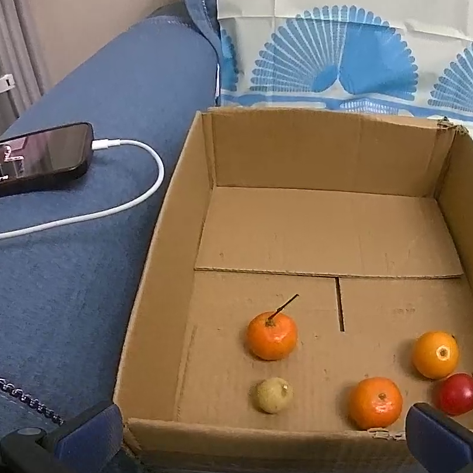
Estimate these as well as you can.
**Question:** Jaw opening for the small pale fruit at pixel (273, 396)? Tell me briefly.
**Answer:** The width of the small pale fruit at pixel (273, 396) is 0.030 metres.

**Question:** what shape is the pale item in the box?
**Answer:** Roughly round, like a ball.

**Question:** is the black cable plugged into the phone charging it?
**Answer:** The cable plugged into the phone is white, not black.

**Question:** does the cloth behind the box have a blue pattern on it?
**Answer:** Yes, it has a blue fan-like pattern on a light background.

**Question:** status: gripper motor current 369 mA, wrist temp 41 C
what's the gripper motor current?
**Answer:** The gripper motor current is 369 mA.

